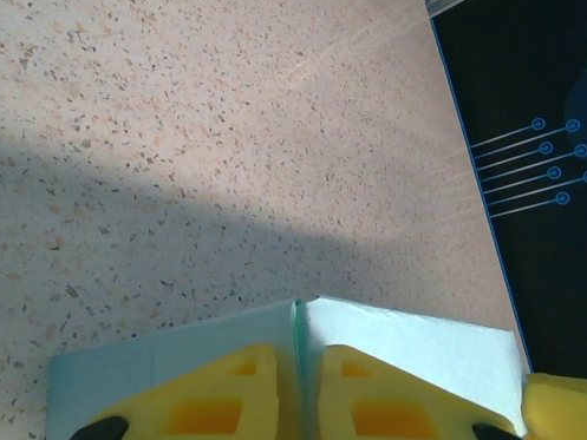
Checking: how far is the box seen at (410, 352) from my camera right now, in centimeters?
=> About 12.3 centimeters
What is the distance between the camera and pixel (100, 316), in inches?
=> About 6.5 inches
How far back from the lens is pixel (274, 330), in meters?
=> About 0.093 meters
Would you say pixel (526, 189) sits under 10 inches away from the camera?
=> No
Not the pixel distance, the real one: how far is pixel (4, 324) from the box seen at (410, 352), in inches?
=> About 4.8 inches
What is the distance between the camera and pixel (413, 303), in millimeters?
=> About 372 millimeters
